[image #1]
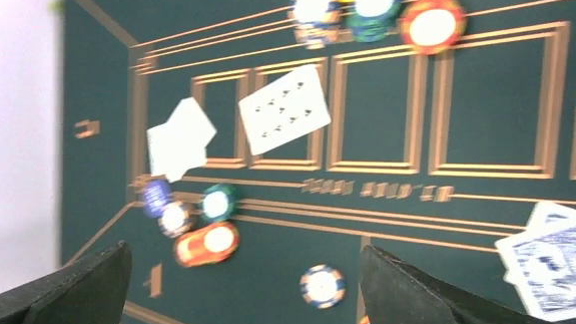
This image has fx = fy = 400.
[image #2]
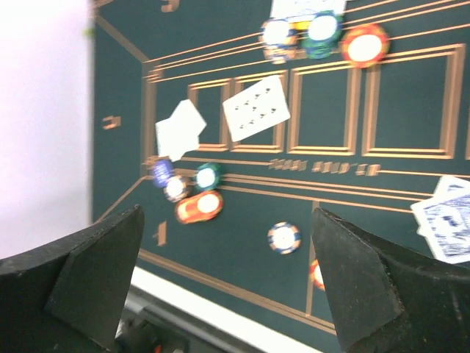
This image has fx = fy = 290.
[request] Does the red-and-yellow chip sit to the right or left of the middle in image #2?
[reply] right
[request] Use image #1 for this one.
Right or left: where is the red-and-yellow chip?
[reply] right
